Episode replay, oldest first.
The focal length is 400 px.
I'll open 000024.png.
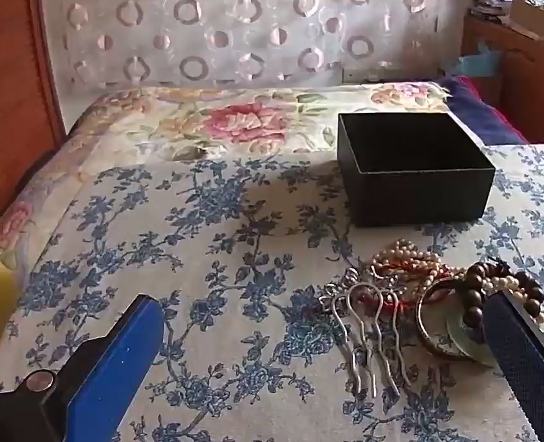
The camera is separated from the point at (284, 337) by 25.9 centimetres.
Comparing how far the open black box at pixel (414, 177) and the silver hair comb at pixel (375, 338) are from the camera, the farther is the open black box.
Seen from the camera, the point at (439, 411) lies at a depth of 20.2 centimetres.
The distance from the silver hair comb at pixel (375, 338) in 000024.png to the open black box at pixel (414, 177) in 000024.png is 13.8 centimetres.
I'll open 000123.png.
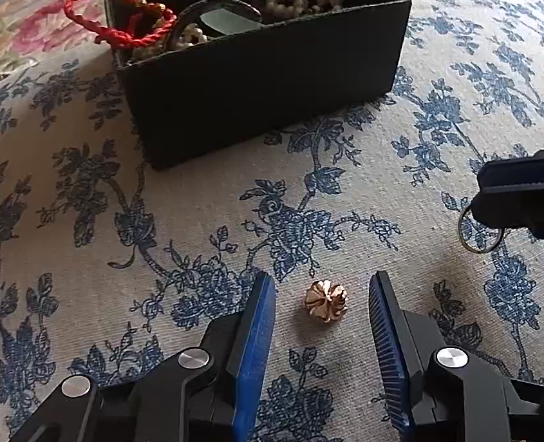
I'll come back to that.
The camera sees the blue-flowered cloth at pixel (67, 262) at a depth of 14.8 centimetres.
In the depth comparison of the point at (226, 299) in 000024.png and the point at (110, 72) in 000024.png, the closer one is the point at (226, 299) in 000024.png.
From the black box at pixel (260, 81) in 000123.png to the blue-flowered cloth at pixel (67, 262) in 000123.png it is 10.9 centimetres.
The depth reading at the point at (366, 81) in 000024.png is 214.8 centimetres.
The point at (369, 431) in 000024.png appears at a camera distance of 20.0 centimetres.
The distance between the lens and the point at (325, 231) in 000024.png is 34.6 centimetres.
